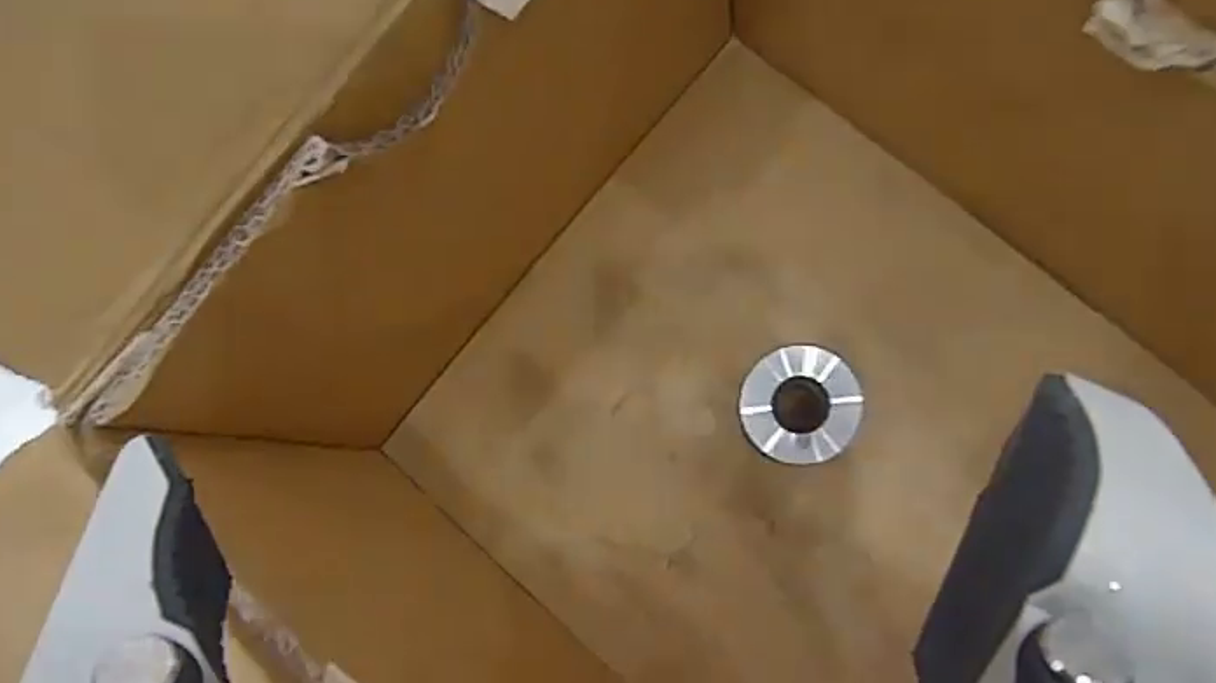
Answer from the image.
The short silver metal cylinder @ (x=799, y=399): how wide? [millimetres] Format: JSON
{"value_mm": 46}
